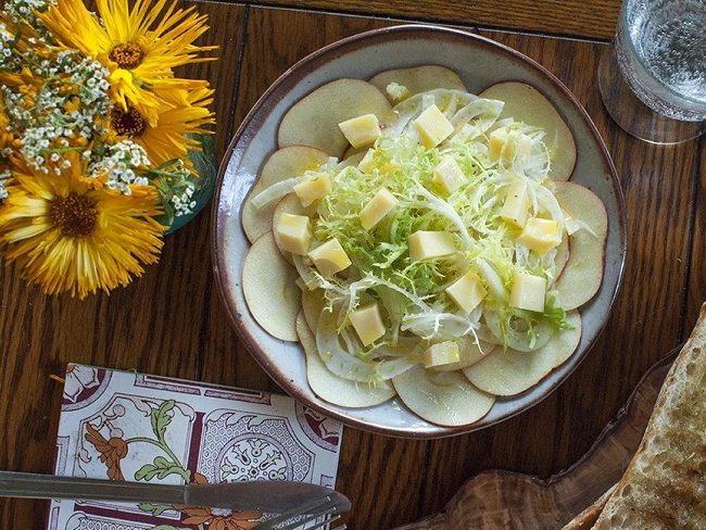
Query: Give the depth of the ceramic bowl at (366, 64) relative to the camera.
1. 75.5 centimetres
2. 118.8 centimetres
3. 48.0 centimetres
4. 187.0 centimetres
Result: 1. 75.5 centimetres
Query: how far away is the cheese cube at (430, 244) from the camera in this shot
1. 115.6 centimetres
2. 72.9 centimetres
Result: 2. 72.9 centimetres
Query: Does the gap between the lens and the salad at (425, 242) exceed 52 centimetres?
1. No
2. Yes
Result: 2. Yes
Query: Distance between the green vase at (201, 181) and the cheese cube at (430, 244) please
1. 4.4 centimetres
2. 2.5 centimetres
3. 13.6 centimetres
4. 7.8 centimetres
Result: 3. 13.6 centimetres
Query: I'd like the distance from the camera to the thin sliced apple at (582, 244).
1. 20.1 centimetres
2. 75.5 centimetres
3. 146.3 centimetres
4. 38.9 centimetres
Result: 2. 75.5 centimetres
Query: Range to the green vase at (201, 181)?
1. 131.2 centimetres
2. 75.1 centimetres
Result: 2. 75.1 centimetres
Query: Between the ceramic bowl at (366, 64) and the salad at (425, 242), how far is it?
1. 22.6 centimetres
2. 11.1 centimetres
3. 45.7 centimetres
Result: 2. 11.1 centimetres
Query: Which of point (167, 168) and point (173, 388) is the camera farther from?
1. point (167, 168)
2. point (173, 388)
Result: 2. point (173, 388)
